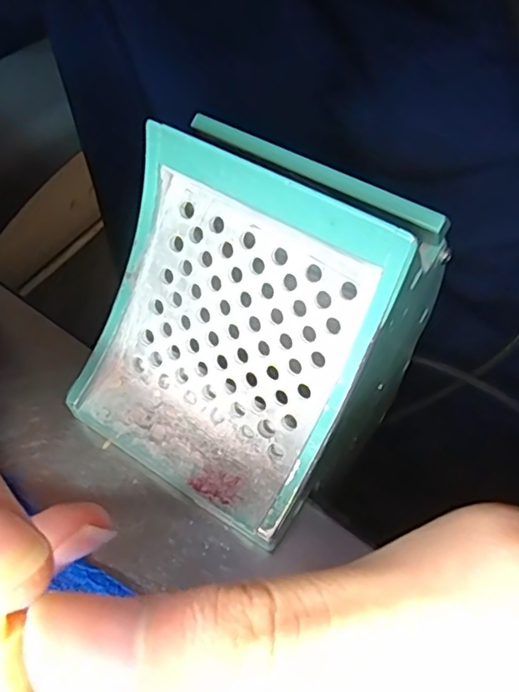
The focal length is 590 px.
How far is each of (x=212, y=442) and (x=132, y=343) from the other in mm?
39

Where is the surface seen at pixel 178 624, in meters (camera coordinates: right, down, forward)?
(-0.010, 0.035, 0.075)

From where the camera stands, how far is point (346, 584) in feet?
0.261

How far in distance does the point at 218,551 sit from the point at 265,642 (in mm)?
90

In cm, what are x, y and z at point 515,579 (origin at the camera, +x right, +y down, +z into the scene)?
(3.3, 3.0, 7.6)

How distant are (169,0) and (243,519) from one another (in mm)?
194

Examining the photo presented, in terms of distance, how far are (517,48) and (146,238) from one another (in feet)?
0.449

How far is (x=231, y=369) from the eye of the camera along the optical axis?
16.4 cm

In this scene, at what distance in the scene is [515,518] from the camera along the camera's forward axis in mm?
83

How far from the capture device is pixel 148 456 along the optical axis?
0.167 metres

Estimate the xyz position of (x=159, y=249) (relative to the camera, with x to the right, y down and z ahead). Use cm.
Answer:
(-2.8, -2.7, 16.5)

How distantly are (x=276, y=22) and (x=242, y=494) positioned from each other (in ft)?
0.561

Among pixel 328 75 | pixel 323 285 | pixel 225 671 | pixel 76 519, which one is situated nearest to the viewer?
pixel 225 671

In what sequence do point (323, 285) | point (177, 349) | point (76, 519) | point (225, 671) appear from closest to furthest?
point (225, 671), point (76, 519), point (323, 285), point (177, 349)

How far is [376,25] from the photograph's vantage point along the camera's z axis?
0.678ft

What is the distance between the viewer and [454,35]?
0.646ft

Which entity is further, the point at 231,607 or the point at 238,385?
the point at 238,385

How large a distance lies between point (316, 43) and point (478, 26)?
0.058 m

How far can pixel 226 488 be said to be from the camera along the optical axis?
160 millimetres

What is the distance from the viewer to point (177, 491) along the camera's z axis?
17.1cm

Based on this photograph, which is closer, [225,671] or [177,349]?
[225,671]

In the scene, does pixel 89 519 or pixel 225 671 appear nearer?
pixel 225 671

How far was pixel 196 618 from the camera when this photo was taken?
76 millimetres
